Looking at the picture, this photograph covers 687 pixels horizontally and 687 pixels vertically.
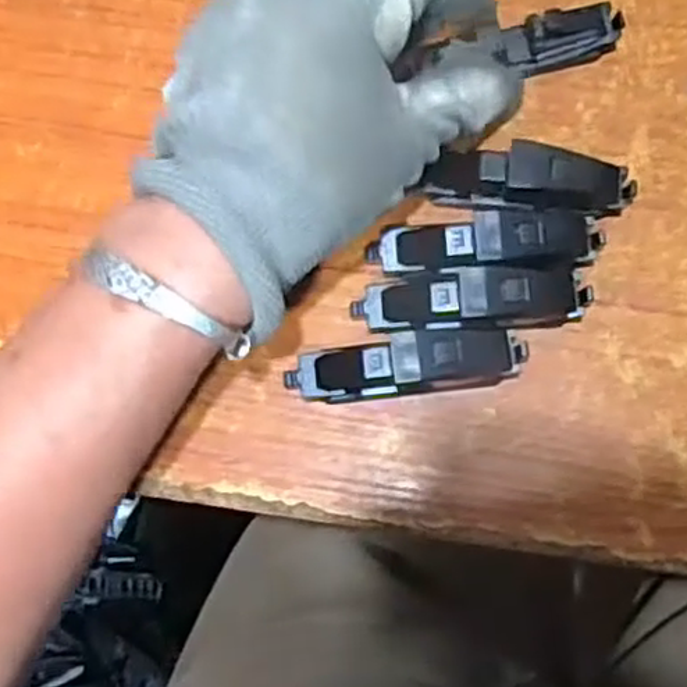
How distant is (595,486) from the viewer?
317 millimetres

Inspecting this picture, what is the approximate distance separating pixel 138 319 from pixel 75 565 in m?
0.078

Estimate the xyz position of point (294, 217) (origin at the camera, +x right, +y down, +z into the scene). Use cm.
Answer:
(-1.4, -3.7, 27.9)

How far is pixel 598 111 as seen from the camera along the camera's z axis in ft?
1.120

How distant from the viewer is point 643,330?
1.063 feet

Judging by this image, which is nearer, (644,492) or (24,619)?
(24,619)

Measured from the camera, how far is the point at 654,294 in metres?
0.326

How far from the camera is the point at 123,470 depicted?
0.286m

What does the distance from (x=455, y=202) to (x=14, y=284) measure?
163mm

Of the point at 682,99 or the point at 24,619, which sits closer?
the point at 24,619

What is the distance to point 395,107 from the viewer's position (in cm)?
29.3

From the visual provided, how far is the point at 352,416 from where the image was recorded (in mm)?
329

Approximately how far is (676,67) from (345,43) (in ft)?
0.467

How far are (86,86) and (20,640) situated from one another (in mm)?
203

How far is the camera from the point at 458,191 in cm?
33.0

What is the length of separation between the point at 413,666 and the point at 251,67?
0.259m

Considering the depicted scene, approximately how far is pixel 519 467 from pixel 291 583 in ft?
0.462

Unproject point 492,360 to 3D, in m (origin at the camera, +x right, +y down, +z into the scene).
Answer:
(0.052, 0.006, 0.315)

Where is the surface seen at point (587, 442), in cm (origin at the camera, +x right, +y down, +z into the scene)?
(8.6, 3.5, 31.9)

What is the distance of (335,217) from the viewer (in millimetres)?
286
